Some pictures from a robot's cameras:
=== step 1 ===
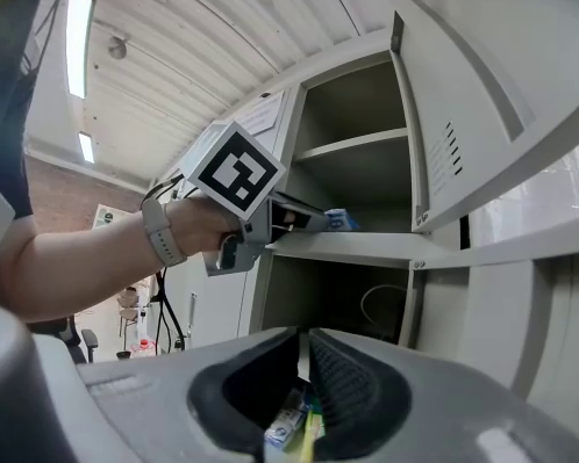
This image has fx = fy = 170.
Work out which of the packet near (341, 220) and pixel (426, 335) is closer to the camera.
I'd say pixel (426, 335).
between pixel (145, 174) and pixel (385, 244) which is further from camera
Probably pixel (145, 174).
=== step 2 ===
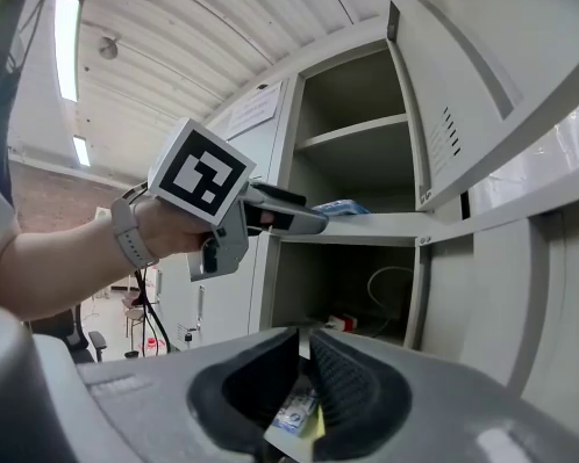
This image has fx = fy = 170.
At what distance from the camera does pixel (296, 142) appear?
It's 15.4 inches away.
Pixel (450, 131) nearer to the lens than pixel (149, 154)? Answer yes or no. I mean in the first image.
Yes.
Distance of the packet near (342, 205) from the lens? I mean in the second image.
The packet near (342, 205) sits about 9.1 inches away.
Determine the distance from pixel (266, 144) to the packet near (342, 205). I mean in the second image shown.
About 10.6 inches.
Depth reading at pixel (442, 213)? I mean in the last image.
Approximately 6.4 inches.
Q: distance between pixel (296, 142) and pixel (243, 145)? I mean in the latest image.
Just about 6.2 inches.
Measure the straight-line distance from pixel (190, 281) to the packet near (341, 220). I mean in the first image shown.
18.0 inches
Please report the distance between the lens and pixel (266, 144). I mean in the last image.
15.6 inches, roughly.
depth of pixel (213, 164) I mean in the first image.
Approximately 5.5 inches.
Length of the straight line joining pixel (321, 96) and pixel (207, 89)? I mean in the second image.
Straight line: 73.2 inches.
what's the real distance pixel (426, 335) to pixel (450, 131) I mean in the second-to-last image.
Around 7.8 inches, point to point.
